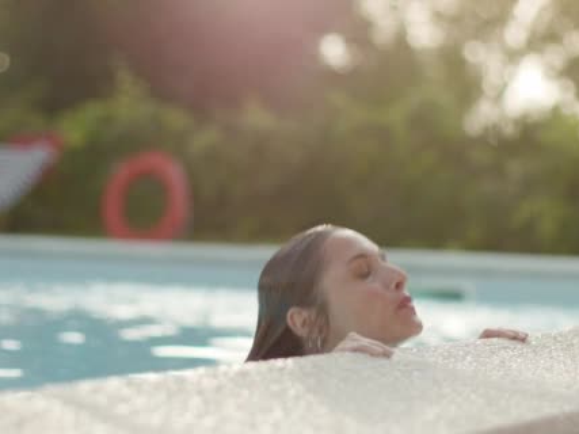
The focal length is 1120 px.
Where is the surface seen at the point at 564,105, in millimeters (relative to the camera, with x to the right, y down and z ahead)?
(3538, -1438, 14382)

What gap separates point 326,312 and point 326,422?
4.02 ft

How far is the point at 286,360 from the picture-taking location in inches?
101

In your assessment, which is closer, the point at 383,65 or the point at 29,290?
the point at 29,290

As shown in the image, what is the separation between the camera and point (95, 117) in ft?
56.5

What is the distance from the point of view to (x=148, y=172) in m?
15.3

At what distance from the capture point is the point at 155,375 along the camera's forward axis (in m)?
2.31

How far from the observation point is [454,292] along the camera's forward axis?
9.78 metres

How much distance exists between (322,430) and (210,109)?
24272 mm

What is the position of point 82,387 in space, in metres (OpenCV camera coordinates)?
(-0.40, 0.33, 2.15)

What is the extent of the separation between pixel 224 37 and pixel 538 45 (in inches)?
277

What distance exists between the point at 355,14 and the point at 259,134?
12.3 m

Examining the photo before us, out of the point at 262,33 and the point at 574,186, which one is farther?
the point at 262,33

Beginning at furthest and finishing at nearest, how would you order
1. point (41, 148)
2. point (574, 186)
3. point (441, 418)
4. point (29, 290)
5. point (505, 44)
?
point (505, 44)
point (41, 148)
point (574, 186)
point (29, 290)
point (441, 418)

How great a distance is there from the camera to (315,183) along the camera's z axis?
15161 mm

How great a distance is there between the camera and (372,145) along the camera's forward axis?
14.7 metres

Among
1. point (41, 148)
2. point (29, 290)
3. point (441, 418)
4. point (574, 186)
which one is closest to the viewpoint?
point (441, 418)

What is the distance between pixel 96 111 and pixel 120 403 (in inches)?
616

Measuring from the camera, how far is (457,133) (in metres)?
14.5

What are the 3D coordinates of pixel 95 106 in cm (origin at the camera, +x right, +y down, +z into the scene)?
(-304, -173, 1761)

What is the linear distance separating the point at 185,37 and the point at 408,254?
52.2ft

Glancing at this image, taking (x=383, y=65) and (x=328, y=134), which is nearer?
(x=328, y=134)

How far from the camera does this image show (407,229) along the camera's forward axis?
1416cm
